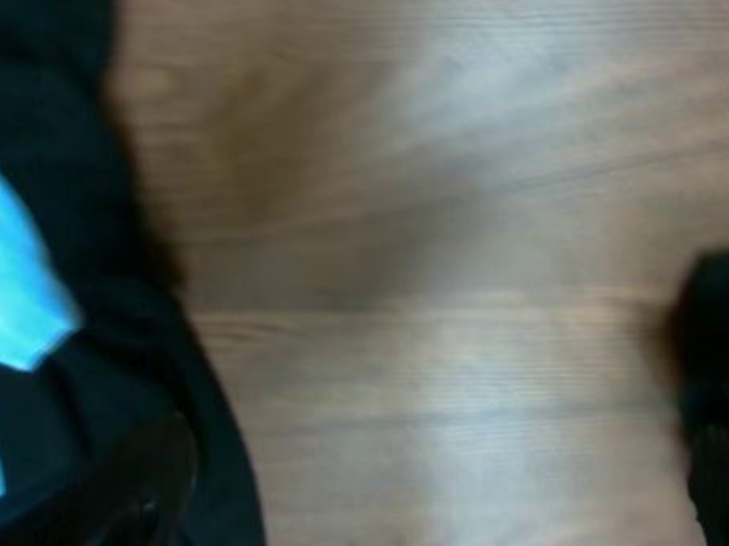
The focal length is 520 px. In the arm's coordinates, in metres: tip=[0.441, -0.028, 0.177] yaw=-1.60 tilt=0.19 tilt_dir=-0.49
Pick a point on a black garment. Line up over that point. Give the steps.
Black garment: pixel (23, 24)
Where the gripper would land: (412, 225)
Gap right in the picture ≈ -0.156 m
Gap up in the picture ≈ 0.088 m
Picture right, in the arm's axes = (cos(yaw), sin(yaw)) = (cos(-1.60), sin(-1.60)) = (-0.029, -1.000)
Picture up, in the arm's axes = (-sin(yaw), cos(yaw)) = (1.000, -0.029)
Move = gap right · picture right + gap up · picture up = -0.156 · (-0.029, -1.000) + 0.088 · (1.000, -0.029) = (0.093, 0.153) m
New position = tip + move = (0.441, -0.028) + (0.093, 0.153) = (0.534, 0.125) m
Distance to move = √(0.093² + 0.153²) = 0.179 m
Lined up before moving (within 0.02 m)? 0.179 ≥ 0.02, so no
